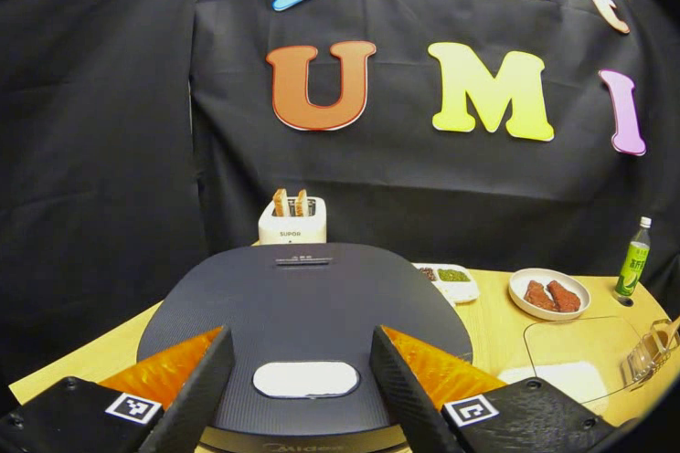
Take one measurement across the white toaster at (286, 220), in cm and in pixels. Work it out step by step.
Physical span ≈ 11.3 cm
Opposite edges: (259, 221), (326, 219)
Span in pixels = √((326 - 259)² + (221 - 219)²) = 67 px
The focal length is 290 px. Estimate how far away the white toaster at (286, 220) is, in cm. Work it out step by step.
Depth = focal length · physical span / span in pixels = 290 · 11.3 / 67 = 48.9 cm
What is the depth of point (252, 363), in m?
0.134
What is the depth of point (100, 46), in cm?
49.4
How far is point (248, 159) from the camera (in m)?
0.777
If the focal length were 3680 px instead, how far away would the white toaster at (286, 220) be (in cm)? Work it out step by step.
Depth = focal length · physical span / span in pixels = 3680 · 11.3 / 67 = 620.7 cm
